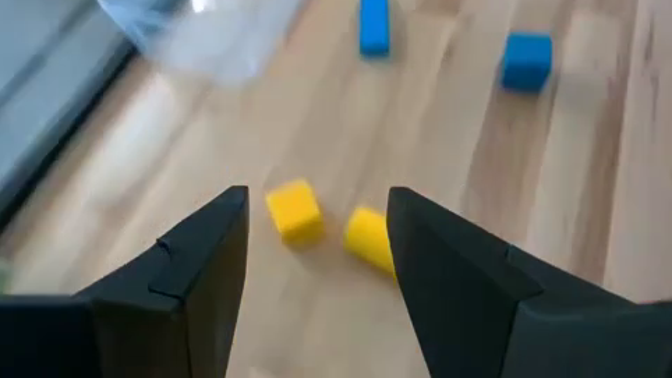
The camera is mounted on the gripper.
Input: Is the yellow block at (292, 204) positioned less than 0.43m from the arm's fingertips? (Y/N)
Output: Y
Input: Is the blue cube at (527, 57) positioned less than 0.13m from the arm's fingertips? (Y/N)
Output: N
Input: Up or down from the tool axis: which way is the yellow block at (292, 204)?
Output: down
